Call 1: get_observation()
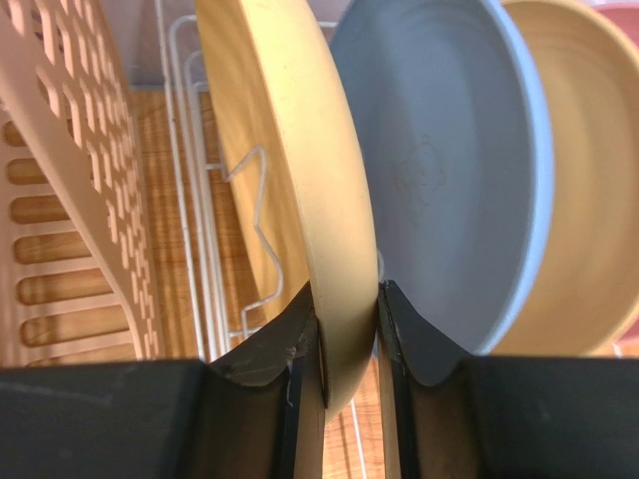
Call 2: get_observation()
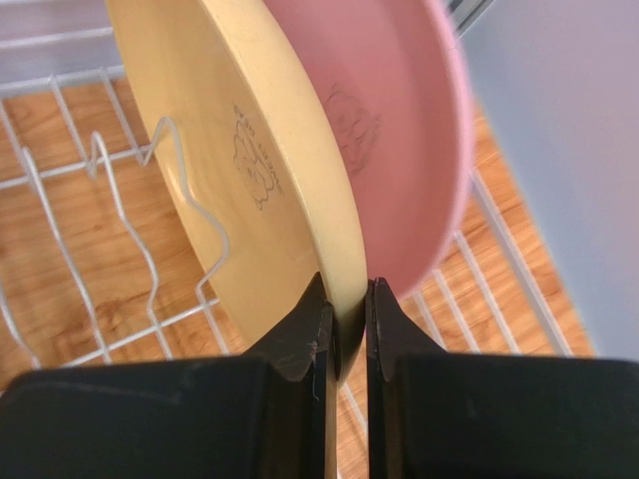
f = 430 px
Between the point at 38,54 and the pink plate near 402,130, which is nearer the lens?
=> pink plate near 402,130
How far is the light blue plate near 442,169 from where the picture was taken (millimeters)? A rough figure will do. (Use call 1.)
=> 186
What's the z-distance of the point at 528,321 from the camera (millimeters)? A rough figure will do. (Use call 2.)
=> 366
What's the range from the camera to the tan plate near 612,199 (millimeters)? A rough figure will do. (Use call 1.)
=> 181
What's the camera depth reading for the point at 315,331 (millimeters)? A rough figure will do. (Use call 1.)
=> 101
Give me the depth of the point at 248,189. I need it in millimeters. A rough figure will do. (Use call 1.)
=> 250
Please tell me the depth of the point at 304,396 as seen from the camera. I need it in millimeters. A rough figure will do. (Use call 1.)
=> 80
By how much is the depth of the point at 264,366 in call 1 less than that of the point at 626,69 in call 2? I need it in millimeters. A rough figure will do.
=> 244
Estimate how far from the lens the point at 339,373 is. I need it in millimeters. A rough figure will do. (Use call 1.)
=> 111
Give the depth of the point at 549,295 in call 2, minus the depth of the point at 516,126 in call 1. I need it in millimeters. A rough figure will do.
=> 248
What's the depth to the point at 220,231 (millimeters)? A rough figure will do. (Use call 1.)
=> 291
